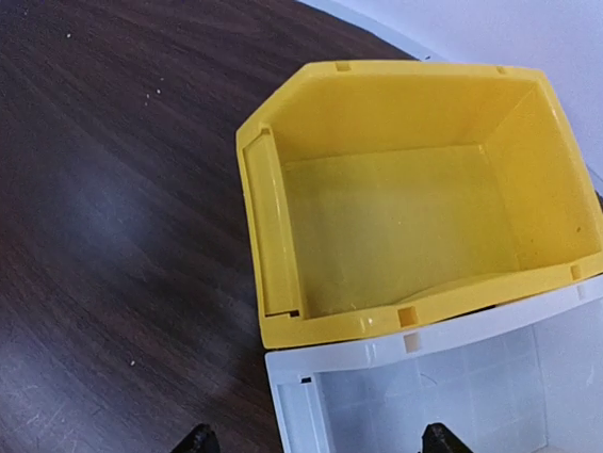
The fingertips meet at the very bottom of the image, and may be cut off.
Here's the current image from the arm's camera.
How far would my fingertips travel in a straight line to get to the white bin at pixel (530, 377)?
(A) 182 millimeters
(B) 280 millimeters
A
Is the yellow bin at pixel (419, 194) left or right of the robot hand?
(A) left
(B) right
B
Would the hand remain short of the yellow bin at pixel (419, 194) following a 200 millimeters forward move along its axis?
(A) Yes
(B) No
B
Vertical misalignment, gripper frame, to the yellow bin at pixel (419, 194): how much and which way?
(A) down: 32 millimeters
(B) up: 32 millimeters
B
